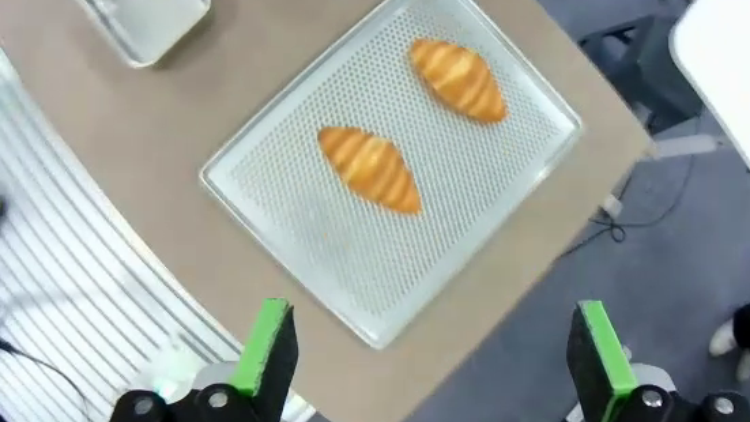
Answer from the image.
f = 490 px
the golden ridged croissant at [368, 162] - width:
7 centimetres
the golden ridged croissant at [368, 162] real-world length:
14 centimetres
the perforated metal tray at [373, 264] physical width:
41 centimetres
